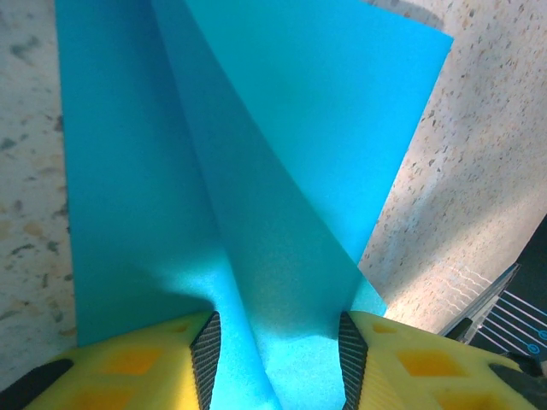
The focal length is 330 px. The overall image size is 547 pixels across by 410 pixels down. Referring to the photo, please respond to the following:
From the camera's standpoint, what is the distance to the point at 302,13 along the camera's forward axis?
6.5 centimetres

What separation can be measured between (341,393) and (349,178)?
10.1 cm

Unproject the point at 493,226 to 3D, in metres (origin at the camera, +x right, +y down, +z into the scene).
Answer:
(0.192, 0.019, 0.287)

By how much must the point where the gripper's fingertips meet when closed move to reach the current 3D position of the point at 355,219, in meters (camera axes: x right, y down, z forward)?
(0.028, -0.029, 0.024)

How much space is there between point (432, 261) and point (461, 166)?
76 millimetres

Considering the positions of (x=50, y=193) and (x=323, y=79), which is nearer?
(x=50, y=193)

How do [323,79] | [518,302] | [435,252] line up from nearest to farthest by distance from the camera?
[323,79]
[435,252]
[518,302]

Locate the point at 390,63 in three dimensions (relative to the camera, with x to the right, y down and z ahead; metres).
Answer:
(0.031, -0.038, 0.089)

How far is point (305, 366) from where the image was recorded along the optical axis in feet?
0.419

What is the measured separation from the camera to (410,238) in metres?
0.166

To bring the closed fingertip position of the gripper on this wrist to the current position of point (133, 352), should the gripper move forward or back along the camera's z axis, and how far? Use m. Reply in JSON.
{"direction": "back", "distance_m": 0.026}

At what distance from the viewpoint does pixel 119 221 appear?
61 mm

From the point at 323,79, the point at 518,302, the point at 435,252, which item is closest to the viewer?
the point at 323,79

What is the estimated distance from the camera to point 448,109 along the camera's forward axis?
0.410 ft

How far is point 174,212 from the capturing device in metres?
0.068

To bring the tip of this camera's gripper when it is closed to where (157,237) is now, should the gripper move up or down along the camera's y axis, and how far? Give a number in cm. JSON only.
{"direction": "up", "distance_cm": 2.8}

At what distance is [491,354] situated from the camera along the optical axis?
0.212 ft

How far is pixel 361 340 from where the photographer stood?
71mm

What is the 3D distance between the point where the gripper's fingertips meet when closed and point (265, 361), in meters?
0.035

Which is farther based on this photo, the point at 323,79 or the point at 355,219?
the point at 355,219

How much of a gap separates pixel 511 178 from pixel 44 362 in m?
0.288

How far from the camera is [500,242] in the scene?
350 mm

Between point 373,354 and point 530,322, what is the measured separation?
2.379 ft

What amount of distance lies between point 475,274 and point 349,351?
330 mm

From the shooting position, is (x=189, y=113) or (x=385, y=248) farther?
(x=385, y=248)

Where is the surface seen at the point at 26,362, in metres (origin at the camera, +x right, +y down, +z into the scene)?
(-0.047, 0.030, 0.063)
